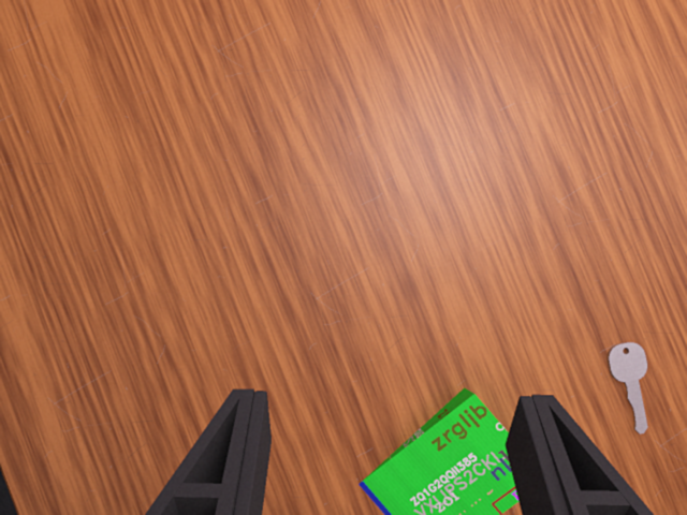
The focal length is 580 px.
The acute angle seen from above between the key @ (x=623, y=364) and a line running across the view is 80 deg.
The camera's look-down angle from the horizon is 85 deg.
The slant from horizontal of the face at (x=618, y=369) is 1 deg.
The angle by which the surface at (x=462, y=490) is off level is 14 deg.
